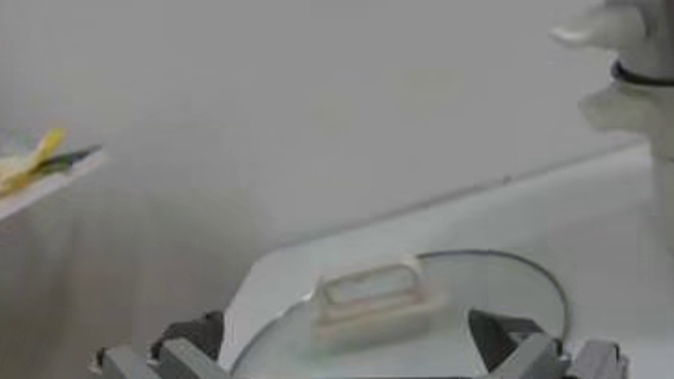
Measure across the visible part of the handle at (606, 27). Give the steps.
Real size ≈ 6.5 cm
Endpoints: (552, 27), (647, 27)
Size in pixels = 647 - 552 = 95 px
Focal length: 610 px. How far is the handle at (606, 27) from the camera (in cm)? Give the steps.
Depth = focal length × real size / size in pixels = 610 × 6.5 / 95 = 41.7 cm
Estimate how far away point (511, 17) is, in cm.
70.8
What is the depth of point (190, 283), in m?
0.90
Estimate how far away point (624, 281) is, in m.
0.47
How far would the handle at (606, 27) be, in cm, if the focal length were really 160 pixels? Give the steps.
Depth = focal length × real size / size in pixels = 160 × 6.5 / 95 = 10.9 cm
